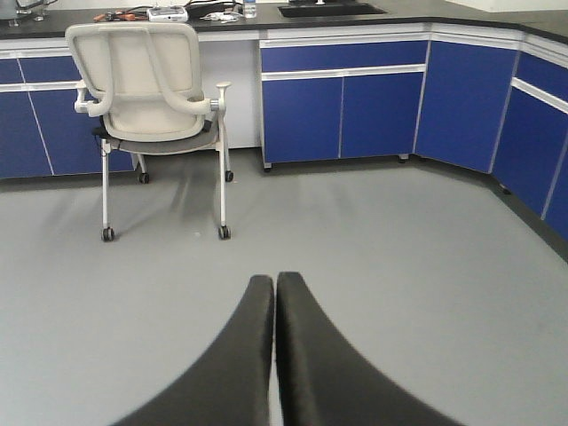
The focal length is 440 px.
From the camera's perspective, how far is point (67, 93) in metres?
1.93

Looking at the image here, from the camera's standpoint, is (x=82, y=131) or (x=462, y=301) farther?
(x=82, y=131)

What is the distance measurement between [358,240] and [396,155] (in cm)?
82.9

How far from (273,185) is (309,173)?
219mm

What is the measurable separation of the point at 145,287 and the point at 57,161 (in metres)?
0.93

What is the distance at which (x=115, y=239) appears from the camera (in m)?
1.81

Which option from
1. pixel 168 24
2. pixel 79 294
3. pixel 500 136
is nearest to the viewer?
pixel 168 24

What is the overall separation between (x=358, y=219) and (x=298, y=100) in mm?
641

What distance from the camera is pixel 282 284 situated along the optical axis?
110 millimetres

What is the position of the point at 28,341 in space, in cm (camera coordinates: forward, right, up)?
(135.4, -74.9, -45.1)

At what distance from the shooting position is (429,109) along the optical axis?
6.968ft

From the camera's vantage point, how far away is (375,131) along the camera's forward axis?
2.20 meters

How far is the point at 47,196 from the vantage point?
213.8 centimetres

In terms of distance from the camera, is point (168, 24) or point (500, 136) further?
point (500, 136)

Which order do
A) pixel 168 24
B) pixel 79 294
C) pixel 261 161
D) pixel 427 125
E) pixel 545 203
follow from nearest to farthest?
pixel 168 24
pixel 79 294
pixel 545 203
pixel 427 125
pixel 261 161

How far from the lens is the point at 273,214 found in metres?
1.93

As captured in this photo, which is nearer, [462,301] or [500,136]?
[462,301]

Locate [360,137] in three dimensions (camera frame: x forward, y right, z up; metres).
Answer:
(2.206, 0.440, 0.288)

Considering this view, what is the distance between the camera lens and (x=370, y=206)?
6.443 ft

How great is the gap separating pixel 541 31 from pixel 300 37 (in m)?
0.93

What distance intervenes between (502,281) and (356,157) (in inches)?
37.92

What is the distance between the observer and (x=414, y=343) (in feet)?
4.27

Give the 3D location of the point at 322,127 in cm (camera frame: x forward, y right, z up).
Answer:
(215.9, 24.2, 33.0)
